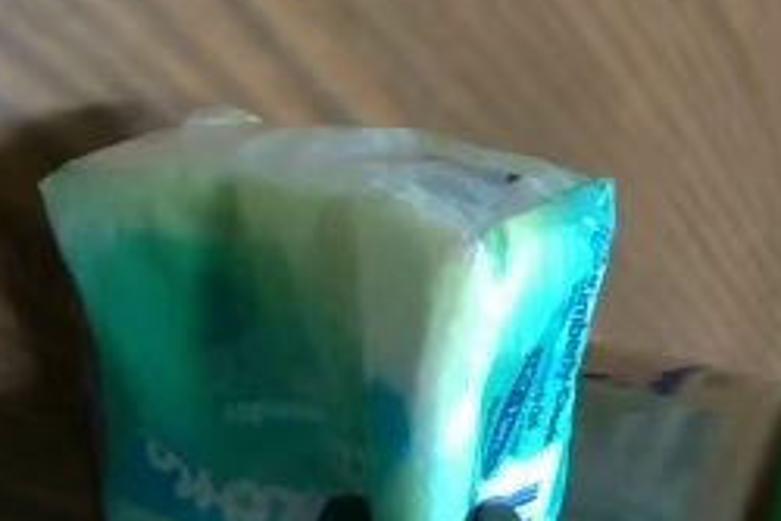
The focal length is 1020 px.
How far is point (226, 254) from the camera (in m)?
0.091
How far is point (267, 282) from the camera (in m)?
0.089
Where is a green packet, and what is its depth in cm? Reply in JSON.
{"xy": [342, 272], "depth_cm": 8.3}
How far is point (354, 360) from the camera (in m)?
0.084
